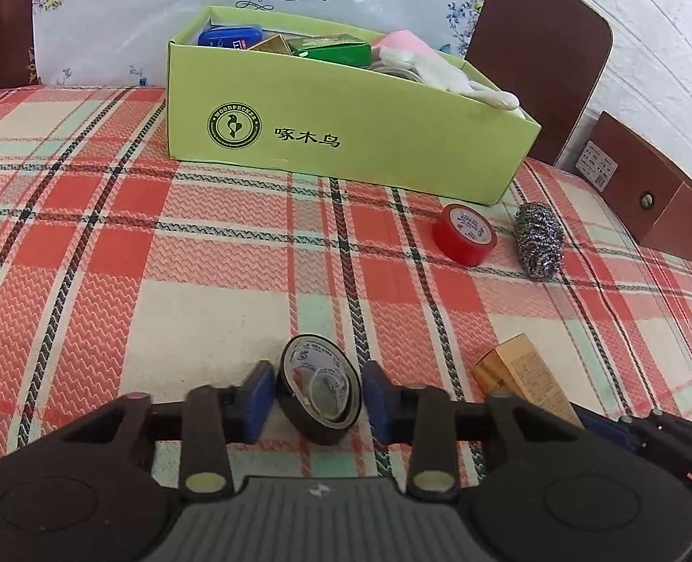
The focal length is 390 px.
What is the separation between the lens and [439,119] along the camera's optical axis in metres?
0.25

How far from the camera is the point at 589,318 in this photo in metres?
0.28

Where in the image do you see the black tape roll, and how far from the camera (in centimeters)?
(318, 401), 14.4 centimeters

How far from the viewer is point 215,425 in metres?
0.08

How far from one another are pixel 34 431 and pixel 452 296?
237 mm

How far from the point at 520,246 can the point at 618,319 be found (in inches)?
5.01

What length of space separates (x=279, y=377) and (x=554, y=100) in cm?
49.5

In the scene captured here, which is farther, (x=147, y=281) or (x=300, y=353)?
(x=147, y=281)

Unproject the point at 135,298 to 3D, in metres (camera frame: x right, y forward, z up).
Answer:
(-0.103, 0.171, -0.009)

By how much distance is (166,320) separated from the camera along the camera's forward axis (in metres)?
0.17

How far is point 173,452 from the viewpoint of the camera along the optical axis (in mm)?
126

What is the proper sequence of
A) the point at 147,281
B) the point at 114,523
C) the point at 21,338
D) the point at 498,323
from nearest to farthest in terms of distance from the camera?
the point at 114,523
the point at 21,338
the point at 147,281
the point at 498,323

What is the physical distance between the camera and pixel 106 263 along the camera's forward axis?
0.18 metres

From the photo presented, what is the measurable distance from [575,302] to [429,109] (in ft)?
0.63

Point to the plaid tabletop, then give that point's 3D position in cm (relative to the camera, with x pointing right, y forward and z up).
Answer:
(199,246), at (-8.1, 20.4, 1.9)

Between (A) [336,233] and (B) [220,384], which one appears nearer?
(B) [220,384]

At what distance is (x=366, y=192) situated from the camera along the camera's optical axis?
283 mm

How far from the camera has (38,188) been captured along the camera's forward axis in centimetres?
19.1

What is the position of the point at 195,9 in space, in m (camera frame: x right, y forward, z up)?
(-0.143, 0.290, 0.267)
